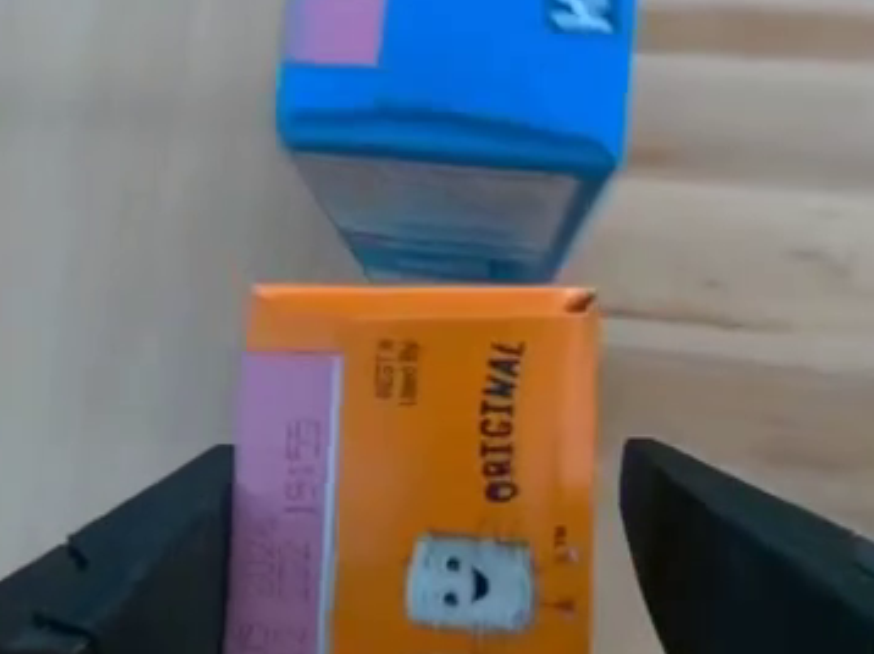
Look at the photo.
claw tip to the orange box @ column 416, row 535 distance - 2.4 centimeters
